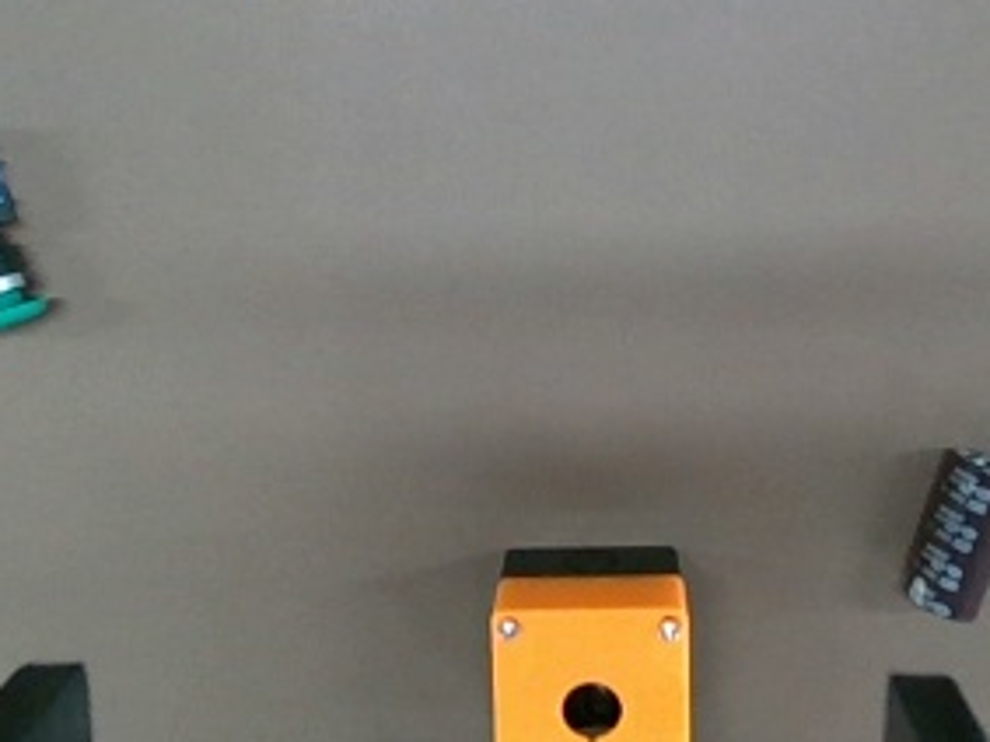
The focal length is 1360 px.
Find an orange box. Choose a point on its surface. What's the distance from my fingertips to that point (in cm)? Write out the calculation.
Where the fingertips would meet: pixel (500, 708), depth ≈ 16.4 cm
Orange box: pixel (592, 621), depth ≈ 49.6 cm
Ahead = object depth - fingertip depth = 49.6 - 16.4 = 33.2 cm
Right of the fingertips ≈ 1.2 cm
Down from the fingertips ≈ 8.9 cm
Straight-line distance = √(ahead² + right² + down²) = √(33.2² + 1.2² + 8.9²) = 34.4 cm
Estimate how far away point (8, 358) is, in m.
0.543
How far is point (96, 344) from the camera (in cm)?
54.2
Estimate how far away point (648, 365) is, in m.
0.542
